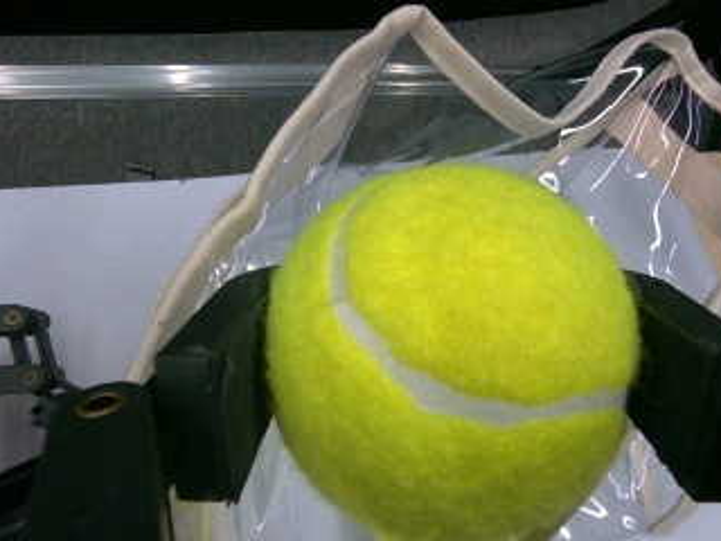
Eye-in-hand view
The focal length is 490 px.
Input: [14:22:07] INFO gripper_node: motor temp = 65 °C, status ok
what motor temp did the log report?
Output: 65 °c
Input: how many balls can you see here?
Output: there's just one ball.
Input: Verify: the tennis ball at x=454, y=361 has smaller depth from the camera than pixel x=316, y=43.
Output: yep
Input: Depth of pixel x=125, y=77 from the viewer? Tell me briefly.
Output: 1159 millimeters from the camera.
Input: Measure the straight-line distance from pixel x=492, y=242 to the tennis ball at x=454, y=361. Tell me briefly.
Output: Best guess: 20 millimeters.
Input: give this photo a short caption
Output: gripper holding a tennis ball over a clear bag
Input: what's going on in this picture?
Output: a black gripper is holding a bright yellow-green tennis ball in front of a clear plastic bag with beige trim.
